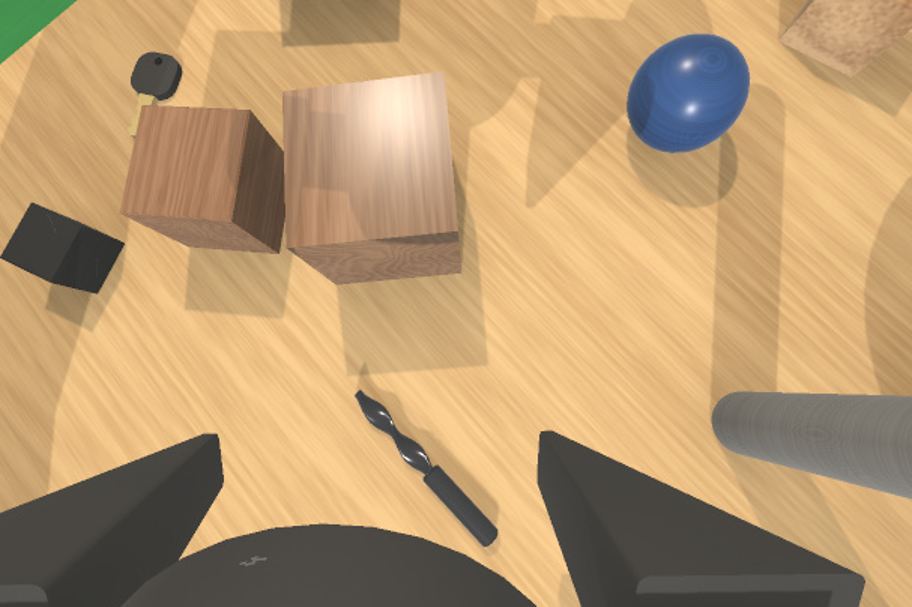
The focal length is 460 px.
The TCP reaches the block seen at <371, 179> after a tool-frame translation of five millimetres to the left, sixty-seven millimetres up and forty-seven millimetres forward.
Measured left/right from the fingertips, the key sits one hundred twelve millimetres to the left.
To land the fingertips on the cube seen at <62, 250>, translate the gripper one hundred twenty-nine millimetres to the left, forty-two millimetres up and eighty-one millimetres forward.
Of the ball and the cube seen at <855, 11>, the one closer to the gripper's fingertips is the ball.
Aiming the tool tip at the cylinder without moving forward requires one hundred twelve millimetres to the right and three millimetres up.
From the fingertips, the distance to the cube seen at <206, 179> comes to one hundred fourteen millimetres.
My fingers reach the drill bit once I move thirteen millimetres to the right, thirty-eight millimetres down and fifty millimetres forward.
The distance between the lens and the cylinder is one hundred sixteen millimetres.
